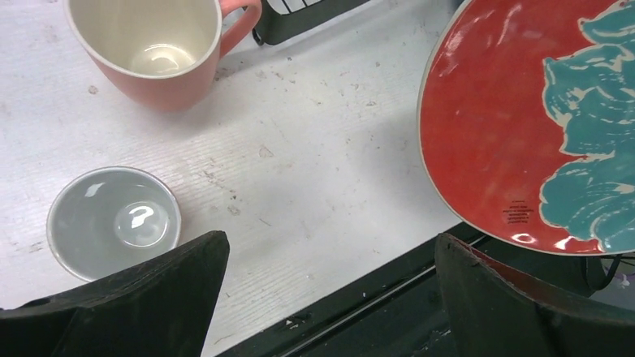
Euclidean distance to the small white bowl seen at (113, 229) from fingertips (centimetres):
21
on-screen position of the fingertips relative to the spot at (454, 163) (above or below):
below
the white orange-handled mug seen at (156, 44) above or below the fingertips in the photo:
above
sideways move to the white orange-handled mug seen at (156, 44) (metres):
left 0.15
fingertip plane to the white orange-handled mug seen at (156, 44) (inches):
8
